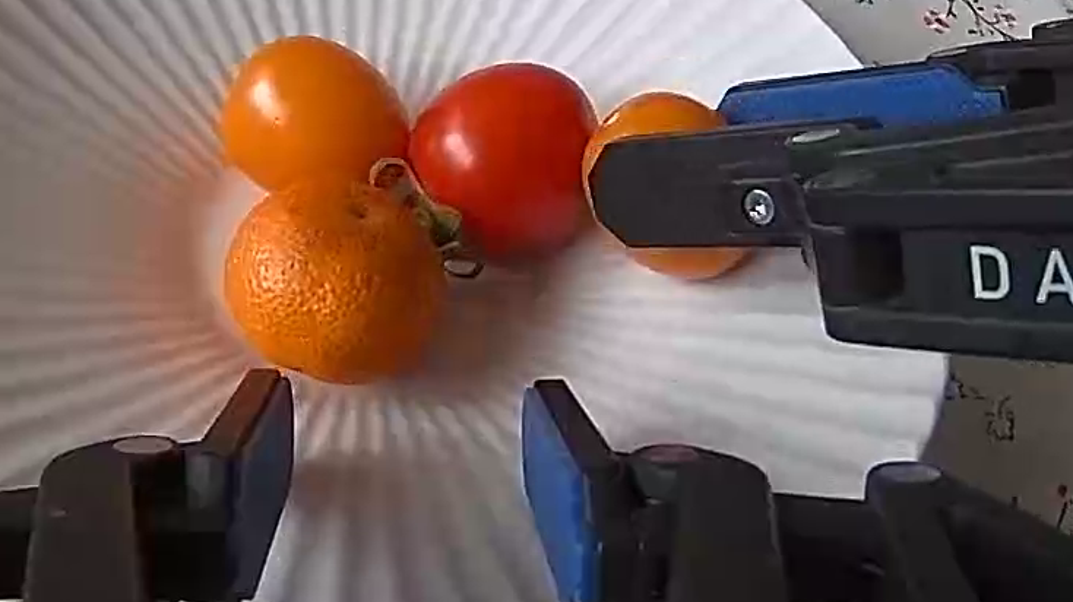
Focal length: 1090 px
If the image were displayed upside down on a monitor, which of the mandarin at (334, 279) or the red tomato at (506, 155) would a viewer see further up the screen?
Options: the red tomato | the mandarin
the mandarin
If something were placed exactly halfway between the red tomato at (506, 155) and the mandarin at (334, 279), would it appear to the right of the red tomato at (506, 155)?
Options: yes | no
no
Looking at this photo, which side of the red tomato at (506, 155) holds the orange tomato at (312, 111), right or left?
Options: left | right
left
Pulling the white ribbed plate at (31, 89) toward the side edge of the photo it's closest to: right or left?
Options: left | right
left
